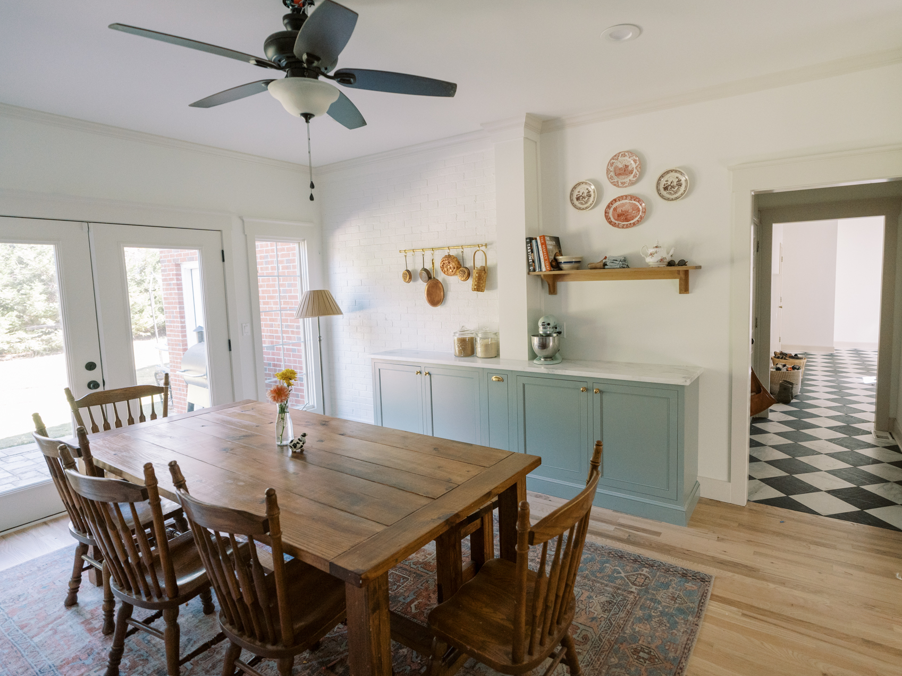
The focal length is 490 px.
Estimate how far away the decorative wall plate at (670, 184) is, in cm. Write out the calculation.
Endpoints: (655, 184), (689, 184)
True size ≈ 22.2 cm
Size in pixels = 689 − 655 = 34 px
Depth = focal length × true size / size in pixels = 490 × 22.2 / 34 = 319.9 cm
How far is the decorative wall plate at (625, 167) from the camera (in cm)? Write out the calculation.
Endpoints: (624, 150), (623, 187)
True size ≈ 25.4 cm
Size in pixels = √((624 − 623)² + (187 − 150)²) = 37 px
Depth = focal length × true size / size in pixels = 490 × 25.4 / 37 = 336.4 cm
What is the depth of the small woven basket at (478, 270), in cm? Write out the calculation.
Endpoints: (480, 249), (478, 291)
True size ≈ 34.1 cm
Size in pixels = √((480 − 478)² + (291 − 249)²) = 42 px
Depth = focal length × true size / size in pixels = 490 × 34.1 / 42 = 397.8 cm
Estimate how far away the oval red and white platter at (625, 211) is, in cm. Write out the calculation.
Endpoints: (604, 211), (646, 211)
True size ≈ 28.8 cm
Size in pixels = 646 − 604 = 42 px
Depth = focal length × true size / size in pixels = 490 × 28.8 / 42 = 336.0 cm
